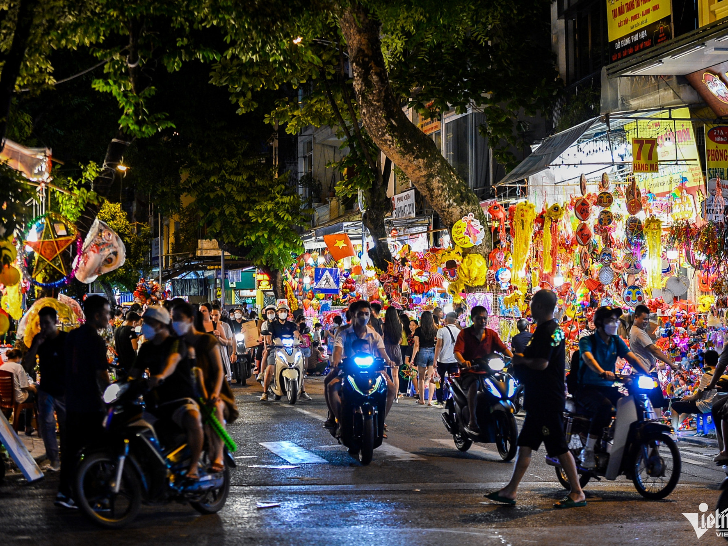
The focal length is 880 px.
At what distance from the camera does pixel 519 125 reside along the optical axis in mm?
21874

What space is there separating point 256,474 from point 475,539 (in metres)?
3.49

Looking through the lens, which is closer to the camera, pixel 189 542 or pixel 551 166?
pixel 189 542

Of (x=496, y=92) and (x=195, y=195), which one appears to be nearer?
(x=496, y=92)

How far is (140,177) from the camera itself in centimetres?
2880

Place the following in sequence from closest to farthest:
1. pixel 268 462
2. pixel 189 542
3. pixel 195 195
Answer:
pixel 189 542
pixel 268 462
pixel 195 195

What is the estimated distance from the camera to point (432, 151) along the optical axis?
1813 cm

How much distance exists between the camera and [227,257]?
46.8 meters

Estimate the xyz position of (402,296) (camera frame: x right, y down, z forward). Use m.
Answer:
(0.87, 0.54, 20.05)

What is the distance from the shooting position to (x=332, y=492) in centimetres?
823

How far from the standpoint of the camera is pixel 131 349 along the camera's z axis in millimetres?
12300

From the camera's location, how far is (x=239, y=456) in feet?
34.6

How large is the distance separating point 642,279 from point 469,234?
156 inches

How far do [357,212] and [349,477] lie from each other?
22.5m

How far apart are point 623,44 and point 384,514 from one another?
13.0 m

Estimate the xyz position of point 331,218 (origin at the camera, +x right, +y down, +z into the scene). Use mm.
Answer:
(-1347, -2252, 36779)

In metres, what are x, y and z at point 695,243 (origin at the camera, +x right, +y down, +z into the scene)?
(5.14, -0.45, 13.62)

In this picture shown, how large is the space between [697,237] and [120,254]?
30.2 feet

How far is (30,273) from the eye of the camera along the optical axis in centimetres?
1376

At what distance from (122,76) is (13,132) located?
2831 millimetres

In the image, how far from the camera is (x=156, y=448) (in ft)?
23.0

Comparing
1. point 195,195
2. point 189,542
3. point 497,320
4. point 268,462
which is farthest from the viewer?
point 195,195

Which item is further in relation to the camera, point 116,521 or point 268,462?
point 268,462
